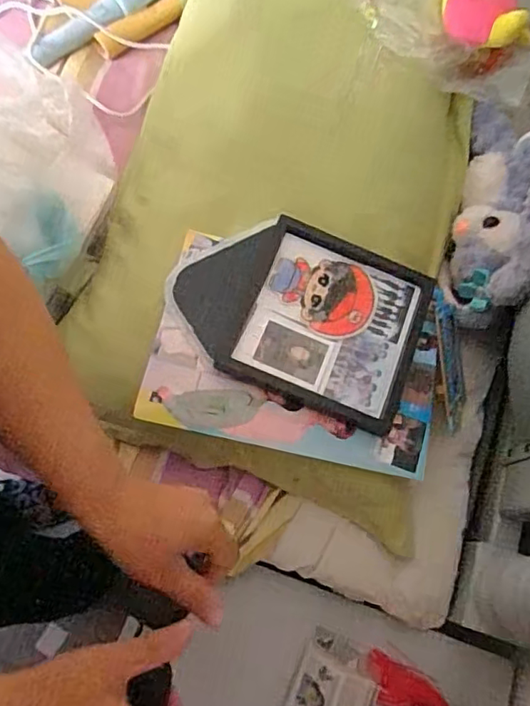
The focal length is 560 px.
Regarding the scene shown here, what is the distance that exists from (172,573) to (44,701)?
103 millimetres

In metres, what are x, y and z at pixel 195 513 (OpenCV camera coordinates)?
(-0.045, 0.107, 0.374)

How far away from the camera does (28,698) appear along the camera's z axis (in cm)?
34.3

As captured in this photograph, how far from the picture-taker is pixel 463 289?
1.872 ft

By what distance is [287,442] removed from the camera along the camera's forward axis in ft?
1.631

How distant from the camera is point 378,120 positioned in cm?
59.7

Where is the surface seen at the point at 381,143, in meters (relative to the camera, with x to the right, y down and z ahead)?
(0.130, -0.232, 0.609)

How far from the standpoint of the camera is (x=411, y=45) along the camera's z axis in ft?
1.885

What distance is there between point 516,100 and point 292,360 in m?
0.377

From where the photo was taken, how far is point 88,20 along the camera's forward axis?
73.2cm

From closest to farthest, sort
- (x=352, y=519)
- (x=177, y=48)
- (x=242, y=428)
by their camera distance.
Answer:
(x=242, y=428), (x=352, y=519), (x=177, y=48)

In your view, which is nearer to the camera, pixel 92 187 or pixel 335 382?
pixel 335 382

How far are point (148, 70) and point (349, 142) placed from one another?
1.016 feet

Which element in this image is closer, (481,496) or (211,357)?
(211,357)

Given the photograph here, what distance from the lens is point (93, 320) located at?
1.918 feet

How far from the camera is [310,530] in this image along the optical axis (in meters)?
0.564

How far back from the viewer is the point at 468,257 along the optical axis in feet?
1.825

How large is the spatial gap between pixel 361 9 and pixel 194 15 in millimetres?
251

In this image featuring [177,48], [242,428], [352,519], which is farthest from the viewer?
[177,48]

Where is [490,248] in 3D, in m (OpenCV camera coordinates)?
(0.223, -0.103, 0.537)

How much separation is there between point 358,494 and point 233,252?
10.26 inches

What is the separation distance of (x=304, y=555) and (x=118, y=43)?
26.53 inches

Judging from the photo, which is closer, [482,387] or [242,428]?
[242,428]
